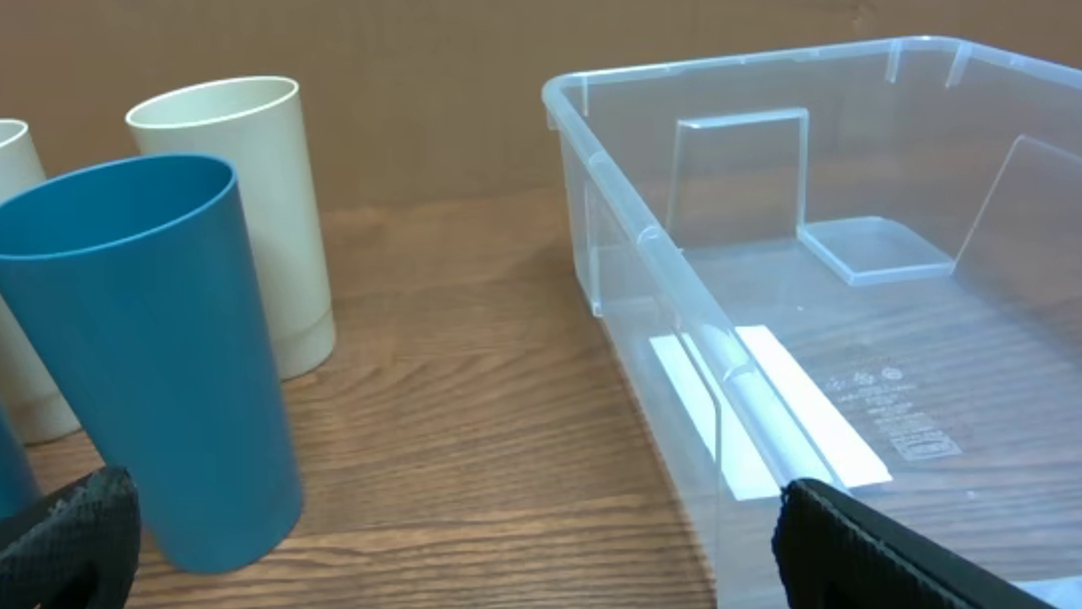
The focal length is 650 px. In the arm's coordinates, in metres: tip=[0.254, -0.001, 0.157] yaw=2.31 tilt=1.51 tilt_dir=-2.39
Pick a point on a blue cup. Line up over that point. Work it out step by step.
Blue cup: pixel (111, 249)
Spot straight below the gripper: below the picture
Offset right in the picture ≈ -0.109 m
Offset up in the picture ≈ 0.110 m
Picture right, in the arm's axes = (cos(yaw), sin(yaw)) = (cos(2.31), sin(2.31)) = (-0.674, 0.739)
Picture up, in the arm's axes = (-sin(yaw), cos(yaw)) = (-0.739, -0.674)
Move = offset right × picture right + offset up × picture up = -0.109 × (-0.674, 0.739) + 0.110 × (-0.739, -0.674) = (-0.008, -0.155) m
Target = tip + move = (0.254, -0.001) + (-0.008, -0.155) = (0.246, -0.156) m
Length of the move = √((-0.008)² + (-0.155)²) = 0.155 m
Lined up to begin with (within 0.02 m)? 0.155 ≥ 0.02, so no
